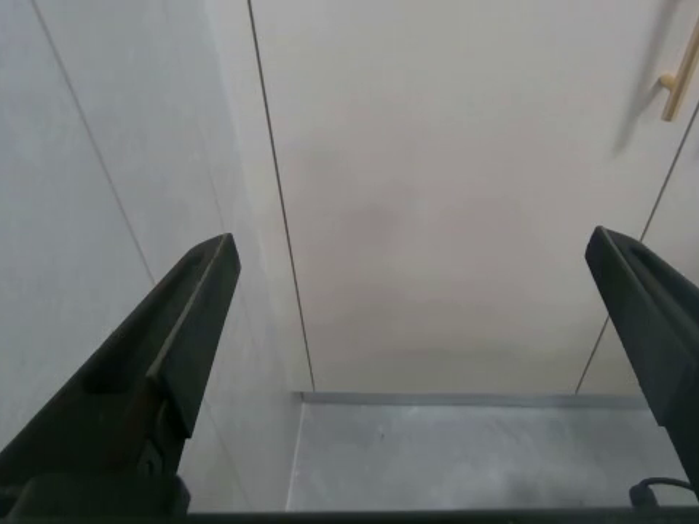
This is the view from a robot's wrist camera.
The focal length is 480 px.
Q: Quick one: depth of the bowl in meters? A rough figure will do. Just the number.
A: No bowl visible.
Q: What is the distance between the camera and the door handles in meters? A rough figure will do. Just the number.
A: 0.37
